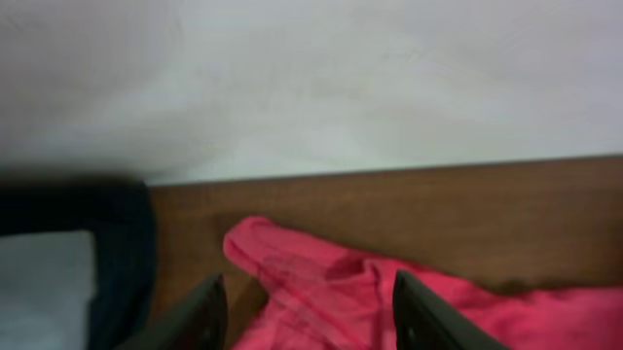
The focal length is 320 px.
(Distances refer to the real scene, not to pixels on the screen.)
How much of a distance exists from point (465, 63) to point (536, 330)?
0.708 feet

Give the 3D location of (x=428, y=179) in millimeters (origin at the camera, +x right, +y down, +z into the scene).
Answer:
(111, 4, 301)

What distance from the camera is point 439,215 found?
0.941 ft

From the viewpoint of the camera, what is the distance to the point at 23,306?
0.531ft

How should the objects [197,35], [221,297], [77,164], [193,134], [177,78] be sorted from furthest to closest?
[77,164] → [193,134] → [177,78] → [197,35] → [221,297]

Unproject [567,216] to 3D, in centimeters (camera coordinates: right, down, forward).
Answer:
(23.8, 3.8, 29.3)

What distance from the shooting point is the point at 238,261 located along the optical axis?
0.259 metres

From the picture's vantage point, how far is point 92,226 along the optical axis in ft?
0.691

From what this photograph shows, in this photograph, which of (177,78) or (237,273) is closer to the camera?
(177,78)

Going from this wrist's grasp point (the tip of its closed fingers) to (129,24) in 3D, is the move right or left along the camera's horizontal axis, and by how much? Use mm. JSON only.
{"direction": "left", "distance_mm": 80}

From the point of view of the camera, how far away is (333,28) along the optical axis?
0.152m

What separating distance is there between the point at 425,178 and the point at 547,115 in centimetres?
10.7

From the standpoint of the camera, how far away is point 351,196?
0.955 feet

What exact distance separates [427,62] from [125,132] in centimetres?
19.8

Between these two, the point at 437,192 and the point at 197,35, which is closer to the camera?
the point at 197,35

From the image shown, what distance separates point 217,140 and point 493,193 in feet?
0.831

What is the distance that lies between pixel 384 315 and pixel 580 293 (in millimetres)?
171

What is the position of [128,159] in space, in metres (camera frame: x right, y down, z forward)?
(-0.144, -0.012, 0.245)

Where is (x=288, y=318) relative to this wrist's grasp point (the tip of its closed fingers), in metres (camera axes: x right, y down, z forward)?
(-0.017, 0.071, 0.136)

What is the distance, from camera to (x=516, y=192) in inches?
11.82

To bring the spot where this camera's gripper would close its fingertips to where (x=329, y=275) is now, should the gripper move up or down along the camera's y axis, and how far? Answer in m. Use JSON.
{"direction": "down", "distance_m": 0.044}

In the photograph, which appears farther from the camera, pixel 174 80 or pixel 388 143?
pixel 388 143

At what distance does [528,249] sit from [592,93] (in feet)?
0.445

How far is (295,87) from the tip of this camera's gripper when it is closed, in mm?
126

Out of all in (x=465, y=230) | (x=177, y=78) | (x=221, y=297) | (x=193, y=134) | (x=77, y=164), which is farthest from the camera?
(x=465, y=230)

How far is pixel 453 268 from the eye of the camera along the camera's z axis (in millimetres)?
268

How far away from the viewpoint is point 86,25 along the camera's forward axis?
13.8 cm
